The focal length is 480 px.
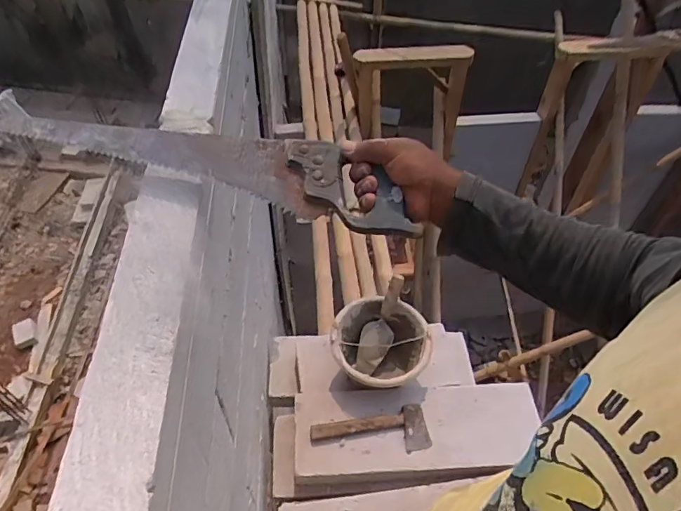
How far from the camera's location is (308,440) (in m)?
1.141

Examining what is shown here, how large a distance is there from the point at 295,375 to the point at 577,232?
110.0cm

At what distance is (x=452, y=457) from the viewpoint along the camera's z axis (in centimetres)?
114.3

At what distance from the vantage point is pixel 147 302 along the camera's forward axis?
0.467m

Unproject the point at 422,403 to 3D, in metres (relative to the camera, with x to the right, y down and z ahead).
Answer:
(0.209, 0.379, 1.224)

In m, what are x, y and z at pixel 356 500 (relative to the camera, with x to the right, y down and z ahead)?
(0.036, 0.553, 1.083)

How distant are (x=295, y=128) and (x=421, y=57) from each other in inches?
28.63

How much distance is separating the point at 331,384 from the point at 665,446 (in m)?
1.099

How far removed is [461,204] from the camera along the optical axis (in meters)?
0.474

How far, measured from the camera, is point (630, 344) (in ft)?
0.803

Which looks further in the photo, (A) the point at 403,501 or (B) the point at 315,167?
(A) the point at 403,501

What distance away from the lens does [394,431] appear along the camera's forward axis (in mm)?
1167

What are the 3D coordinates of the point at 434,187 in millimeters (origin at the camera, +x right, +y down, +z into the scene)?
(94, -67, 476)

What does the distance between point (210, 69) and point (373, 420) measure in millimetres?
858

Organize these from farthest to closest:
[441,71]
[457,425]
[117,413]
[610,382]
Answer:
[441,71] > [457,425] > [117,413] > [610,382]

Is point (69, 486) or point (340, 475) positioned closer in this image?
point (69, 486)

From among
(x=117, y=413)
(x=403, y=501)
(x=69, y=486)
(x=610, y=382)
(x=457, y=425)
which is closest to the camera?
(x=610, y=382)

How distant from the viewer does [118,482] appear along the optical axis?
1.183 ft

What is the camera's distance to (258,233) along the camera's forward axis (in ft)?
5.848

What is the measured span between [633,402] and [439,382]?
1199 mm

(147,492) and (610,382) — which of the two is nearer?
(610,382)

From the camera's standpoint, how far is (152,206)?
1.810 feet

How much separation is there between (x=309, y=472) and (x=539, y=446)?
0.964m
